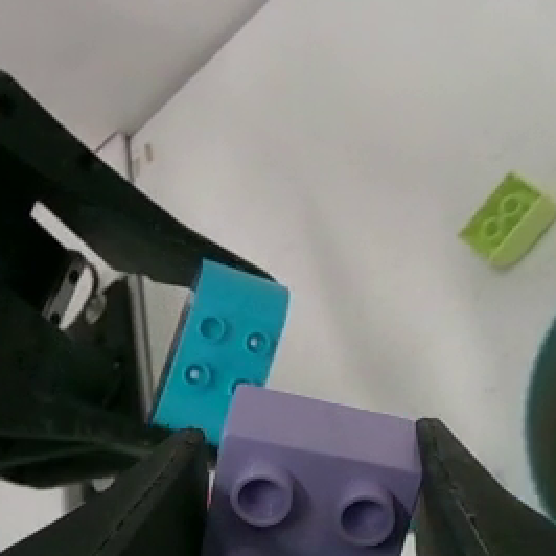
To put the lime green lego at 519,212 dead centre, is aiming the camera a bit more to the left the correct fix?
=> no
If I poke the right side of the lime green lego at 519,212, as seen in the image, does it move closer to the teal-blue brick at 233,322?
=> yes
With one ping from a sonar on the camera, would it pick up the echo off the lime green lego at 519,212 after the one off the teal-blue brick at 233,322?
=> yes
